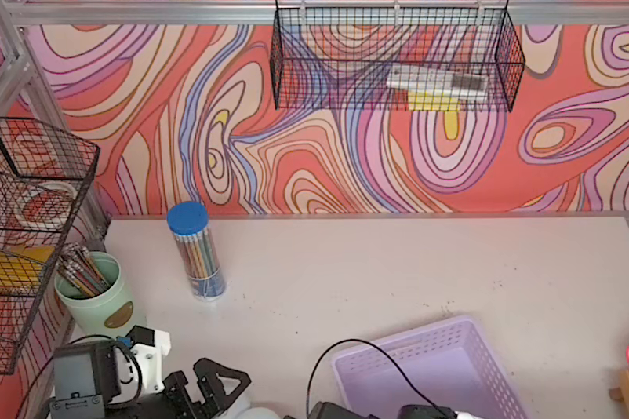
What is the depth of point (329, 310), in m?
1.07
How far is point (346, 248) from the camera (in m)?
1.23
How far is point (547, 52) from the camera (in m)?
0.99
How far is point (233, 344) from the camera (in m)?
1.14
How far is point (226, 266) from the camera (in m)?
1.16
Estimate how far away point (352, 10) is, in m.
0.89
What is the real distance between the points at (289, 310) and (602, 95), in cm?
69.5
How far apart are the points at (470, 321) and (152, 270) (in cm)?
65.3
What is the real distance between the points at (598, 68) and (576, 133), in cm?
13.2
